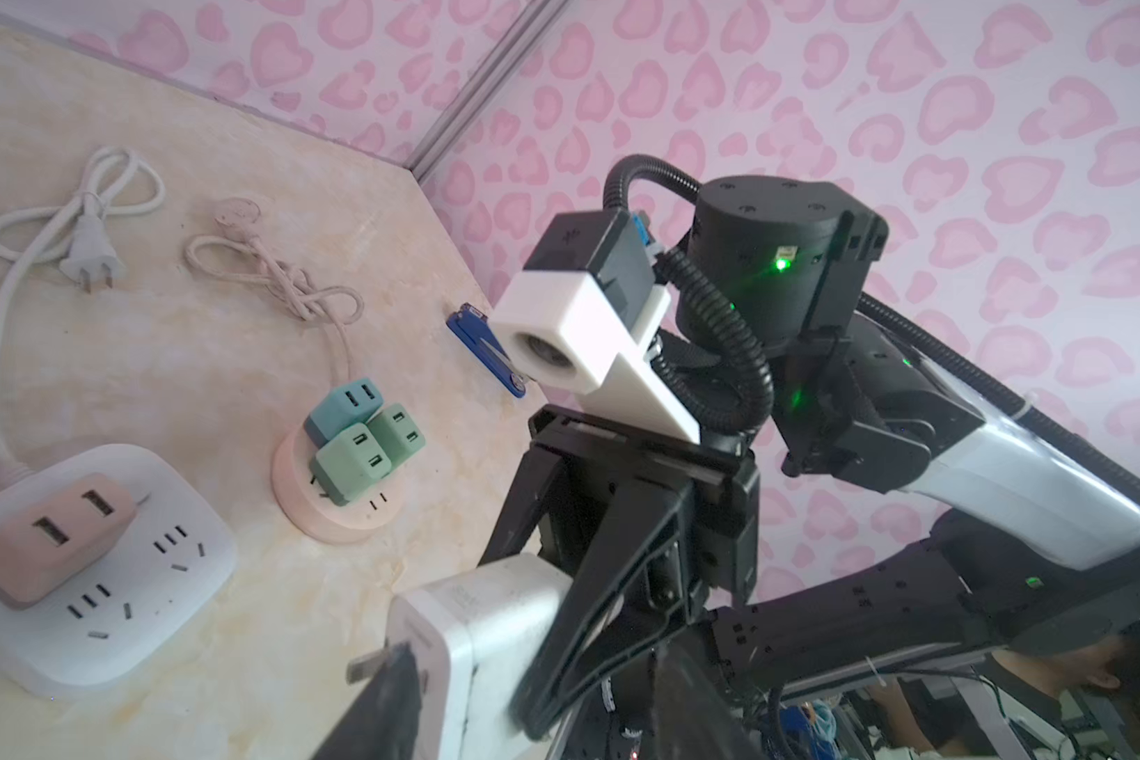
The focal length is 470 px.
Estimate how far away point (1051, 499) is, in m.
0.275
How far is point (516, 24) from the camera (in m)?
0.706
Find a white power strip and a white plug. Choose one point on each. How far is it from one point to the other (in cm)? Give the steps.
White power strip: at (67, 645), depth ≈ 20.9 cm
White plug: at (90, 265), depth ≈ 30.9 cm
Offset across the image ≈ 20.6 cm
Depth offset = 30.9 - 20.9 = 10.0 cm
Straight-line distance = √(offset across the image² + depth offset²) = √(20.6² + 10.0²) = 22.9 cm
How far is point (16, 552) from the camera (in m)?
0.183
